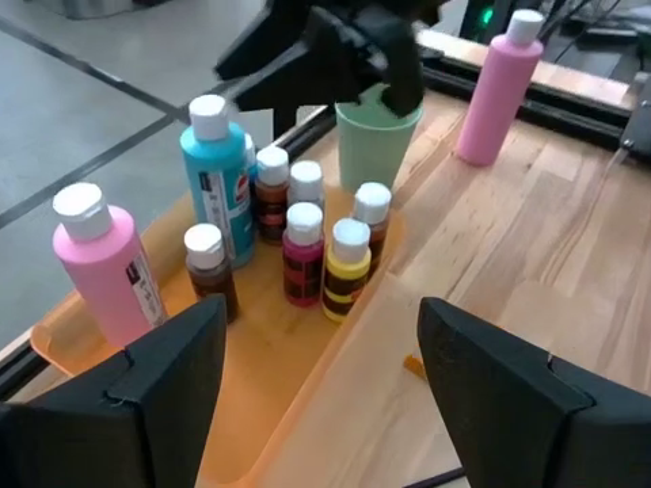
Q1. If you cut out the blue bottle at pixel (214, 137) and the white cap at pixel (82, 209) and pasted them in a row reversing their left-to-right order, which would be leftmost, the white cap at pixel (82, 209) or the blue bottle at pixel (214, 137)?
A: the white cap
B: the blue bottle
A1. B

Q2. Would shifting the green cup a little to the right in the picture bring it closer to the white cap at pixel (82, 209) there?
A: no
B: yes
A2. A

Q3. If the robot grabbed the green cup when it meant to grab the blue bottle at pixel (214, 137), did it err to the left or right?
A: right
B: left
A3. A

